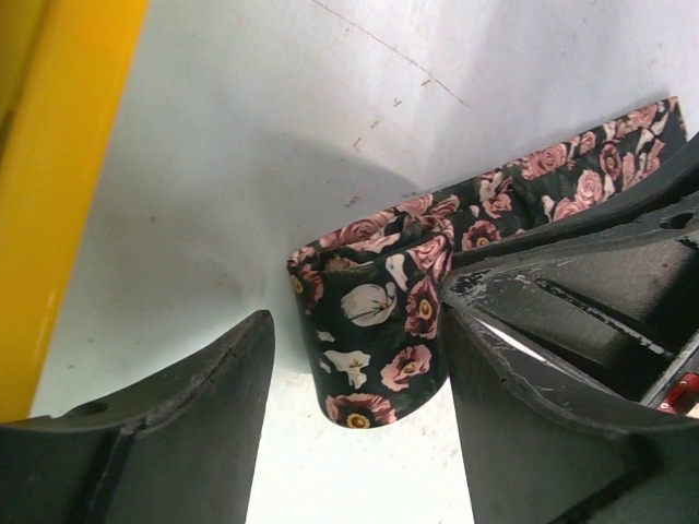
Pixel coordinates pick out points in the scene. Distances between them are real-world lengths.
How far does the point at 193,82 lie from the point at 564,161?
0.671ft

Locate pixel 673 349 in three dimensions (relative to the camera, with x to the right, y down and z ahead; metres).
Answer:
(0.108, 0.029, 0.152)

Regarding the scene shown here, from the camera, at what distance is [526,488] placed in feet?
0.245

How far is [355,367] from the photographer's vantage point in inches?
5.83

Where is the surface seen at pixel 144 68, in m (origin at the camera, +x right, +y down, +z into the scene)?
(-0.057, -0.054, 0.131)

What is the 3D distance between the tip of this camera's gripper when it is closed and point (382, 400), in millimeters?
28

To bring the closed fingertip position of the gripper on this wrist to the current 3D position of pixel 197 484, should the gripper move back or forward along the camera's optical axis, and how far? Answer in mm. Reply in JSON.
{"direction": "back", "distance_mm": 63}

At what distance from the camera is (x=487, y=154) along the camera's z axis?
22.7 centimetres

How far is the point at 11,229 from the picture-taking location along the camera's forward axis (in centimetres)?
6.5

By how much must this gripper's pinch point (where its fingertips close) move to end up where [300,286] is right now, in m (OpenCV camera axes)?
(-0.017, -0.010, 0.005)

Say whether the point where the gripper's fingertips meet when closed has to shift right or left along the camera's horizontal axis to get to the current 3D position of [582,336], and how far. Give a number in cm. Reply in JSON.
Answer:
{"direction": "right", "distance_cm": 8.2}

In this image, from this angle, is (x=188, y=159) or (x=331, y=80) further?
(x=331, y=80)

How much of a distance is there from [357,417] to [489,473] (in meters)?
0.060

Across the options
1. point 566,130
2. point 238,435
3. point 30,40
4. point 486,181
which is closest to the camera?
point 30,40

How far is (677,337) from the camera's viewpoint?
153 millimetres

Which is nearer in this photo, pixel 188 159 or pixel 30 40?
pixel 30 40

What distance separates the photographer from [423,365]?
0.505 ft

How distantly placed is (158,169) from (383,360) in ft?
0.290

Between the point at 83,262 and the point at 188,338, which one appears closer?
the point at 83,262

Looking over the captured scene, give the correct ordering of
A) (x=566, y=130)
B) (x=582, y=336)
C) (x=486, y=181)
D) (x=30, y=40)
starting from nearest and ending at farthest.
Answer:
(x=30, y=40) → (x=582, y=336) → (x=486, y=181) → (x=566, y=130)

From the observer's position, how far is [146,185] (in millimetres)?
135

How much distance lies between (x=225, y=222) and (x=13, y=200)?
3.37 inches

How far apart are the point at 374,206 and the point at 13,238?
5.33 inches

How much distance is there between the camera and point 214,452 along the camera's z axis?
95 millimetres

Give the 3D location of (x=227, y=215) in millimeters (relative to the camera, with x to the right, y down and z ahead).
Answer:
(-39, -15, 151)

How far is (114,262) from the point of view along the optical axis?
0.433ft

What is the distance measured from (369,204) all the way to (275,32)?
69 mm
